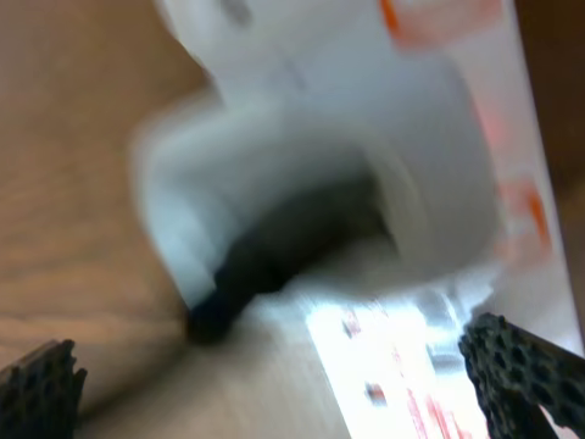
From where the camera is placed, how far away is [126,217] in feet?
0.508

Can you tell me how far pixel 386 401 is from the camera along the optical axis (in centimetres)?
11.9

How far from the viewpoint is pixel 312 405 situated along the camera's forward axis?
0.529 ft

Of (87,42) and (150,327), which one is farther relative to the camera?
(150,327)

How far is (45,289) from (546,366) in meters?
0.205

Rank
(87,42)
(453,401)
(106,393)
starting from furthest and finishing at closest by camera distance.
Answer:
(106,393) > (87,42) > (453,401)

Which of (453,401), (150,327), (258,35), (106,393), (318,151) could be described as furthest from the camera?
(106,393)

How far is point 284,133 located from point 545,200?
6.4 centimetres

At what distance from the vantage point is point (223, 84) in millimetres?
93

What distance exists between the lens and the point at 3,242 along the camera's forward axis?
7.30 inches

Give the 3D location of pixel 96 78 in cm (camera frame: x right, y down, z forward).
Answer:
(-7.0, -5.1, 13.5)

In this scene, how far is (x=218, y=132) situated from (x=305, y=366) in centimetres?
11.4

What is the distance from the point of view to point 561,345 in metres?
0.101

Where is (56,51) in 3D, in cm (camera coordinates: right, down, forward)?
(-8.6, -6.2, 13.6)

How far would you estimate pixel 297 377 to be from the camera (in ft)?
0.519

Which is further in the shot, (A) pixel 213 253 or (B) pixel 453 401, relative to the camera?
(B) pixel 453 401

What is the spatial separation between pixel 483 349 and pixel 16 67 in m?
0.182

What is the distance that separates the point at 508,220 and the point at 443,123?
0.146 feet

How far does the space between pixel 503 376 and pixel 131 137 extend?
5.20 inches

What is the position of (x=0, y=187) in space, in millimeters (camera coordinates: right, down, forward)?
(-136, -15, 172)

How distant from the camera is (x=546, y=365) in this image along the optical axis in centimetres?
7.4

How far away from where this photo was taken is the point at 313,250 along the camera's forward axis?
7.0 centimetres

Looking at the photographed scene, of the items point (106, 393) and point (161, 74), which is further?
point (106, 393)
